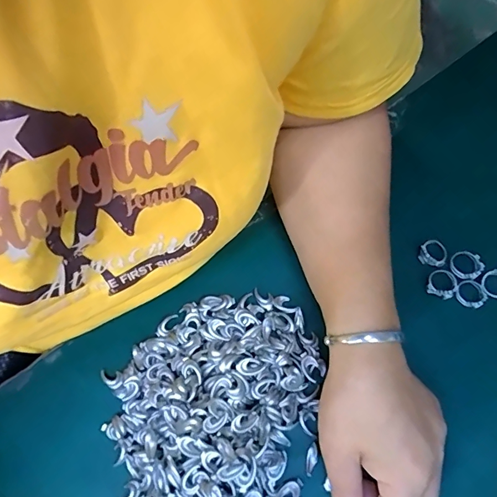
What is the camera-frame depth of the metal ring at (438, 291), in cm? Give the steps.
Edge pixels: (426, 285), (457, 285)
Real size across the view: about 2.4 cm
Size in the image = 457 - 426 = 31 px
Focal length: about 420 px
Distance from the camera = focal length * real size / size in the image = 420 * 2.4 / 31 = 32.5 cm
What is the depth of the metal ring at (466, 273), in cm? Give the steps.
Edge pixels: (449, 265), (485, 265)
Real size across the view: about 2.8 cm
Size in the image = 485 - 449 = 36 px
Distance from the camera = focal length * real size / size in the image = 420 * 2.8 / 36 = 32.7 cm
